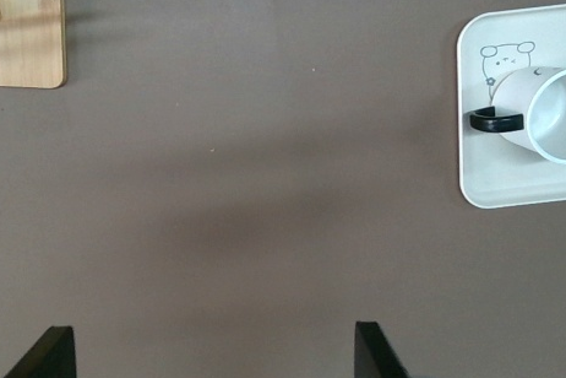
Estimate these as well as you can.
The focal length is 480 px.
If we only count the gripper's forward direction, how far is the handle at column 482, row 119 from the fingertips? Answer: The forward distance from the fingertips along the tool axis to the handle at column 482, row 119 is 12.6 in.
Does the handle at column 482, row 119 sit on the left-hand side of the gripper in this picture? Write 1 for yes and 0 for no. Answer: 0
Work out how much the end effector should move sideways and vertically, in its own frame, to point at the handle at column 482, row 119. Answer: The in-plane displacement from the gripper axis to the handle at column 482, row 119 amounts to 9.7 in right and 2.8 in up.
